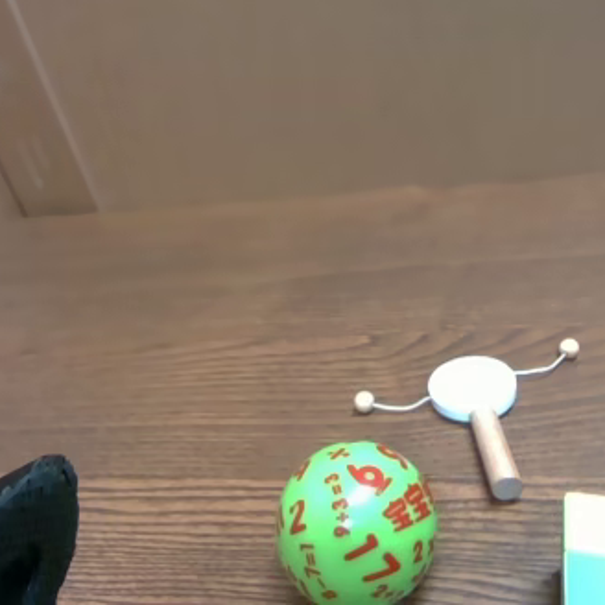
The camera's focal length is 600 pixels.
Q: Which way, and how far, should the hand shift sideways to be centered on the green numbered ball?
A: left: 0.006 meters
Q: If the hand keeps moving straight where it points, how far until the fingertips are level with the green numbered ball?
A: 0.086 meters
